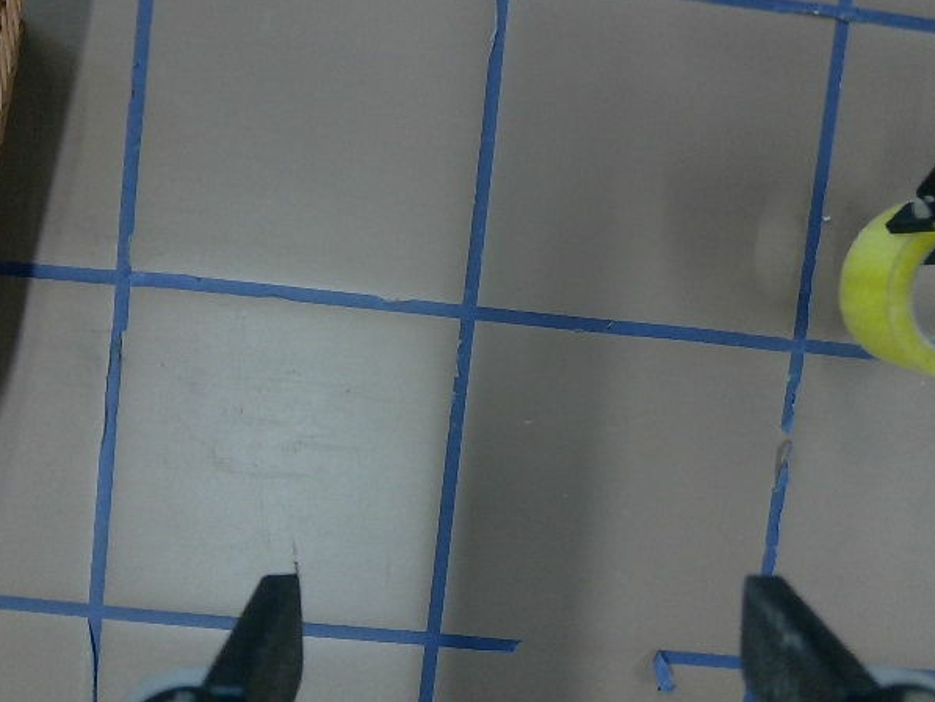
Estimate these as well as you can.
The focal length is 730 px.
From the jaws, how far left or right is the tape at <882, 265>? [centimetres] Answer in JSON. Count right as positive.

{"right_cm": 22.7}

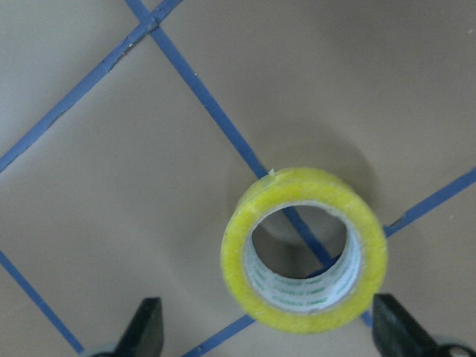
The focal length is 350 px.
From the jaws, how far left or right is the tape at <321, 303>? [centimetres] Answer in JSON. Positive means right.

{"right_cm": 4.7}

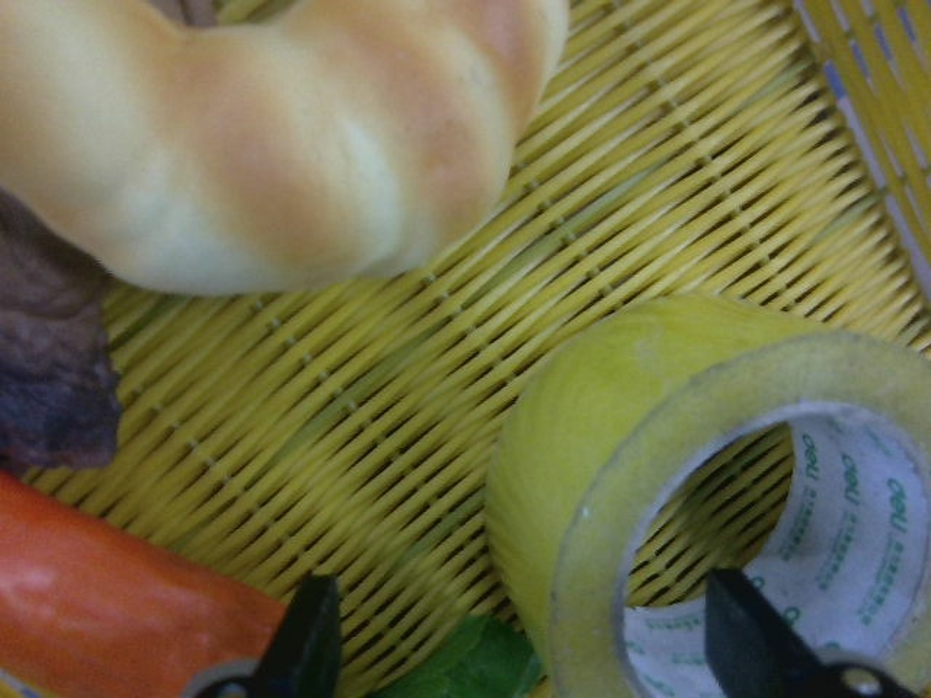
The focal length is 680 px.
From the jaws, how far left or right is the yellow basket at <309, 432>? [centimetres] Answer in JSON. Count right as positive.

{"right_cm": -5.2}

